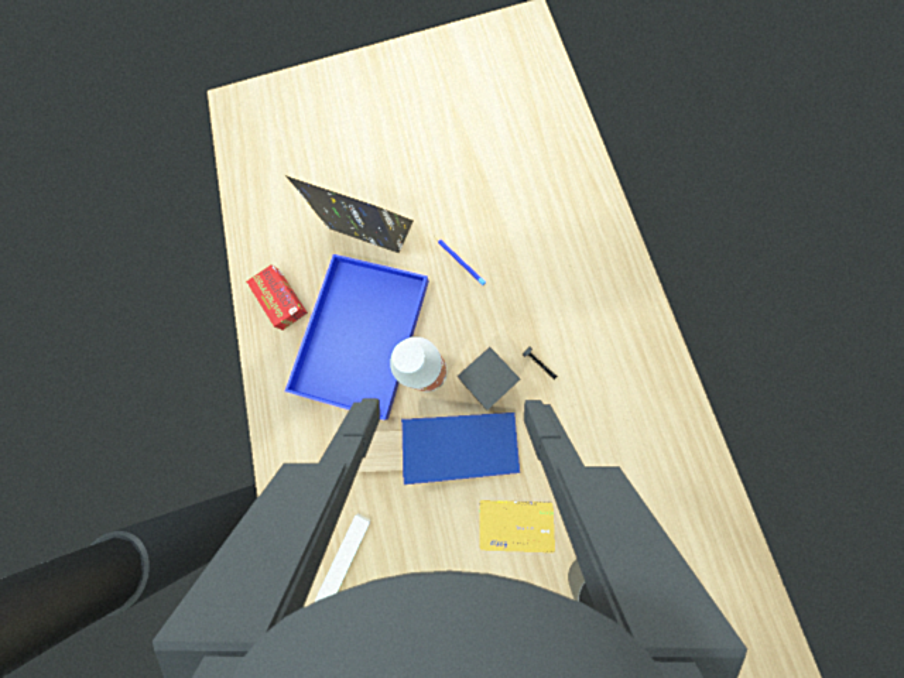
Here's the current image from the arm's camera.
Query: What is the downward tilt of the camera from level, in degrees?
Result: 78°
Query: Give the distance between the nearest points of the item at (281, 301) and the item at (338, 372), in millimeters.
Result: 16 mm
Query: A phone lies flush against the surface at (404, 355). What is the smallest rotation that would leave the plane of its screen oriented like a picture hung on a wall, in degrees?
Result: 90°
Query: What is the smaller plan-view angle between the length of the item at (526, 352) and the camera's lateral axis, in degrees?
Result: 45°
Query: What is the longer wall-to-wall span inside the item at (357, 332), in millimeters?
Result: 184 mm
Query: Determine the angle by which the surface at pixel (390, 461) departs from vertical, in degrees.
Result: 90°
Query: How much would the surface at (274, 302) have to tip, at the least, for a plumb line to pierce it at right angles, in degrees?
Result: 0°
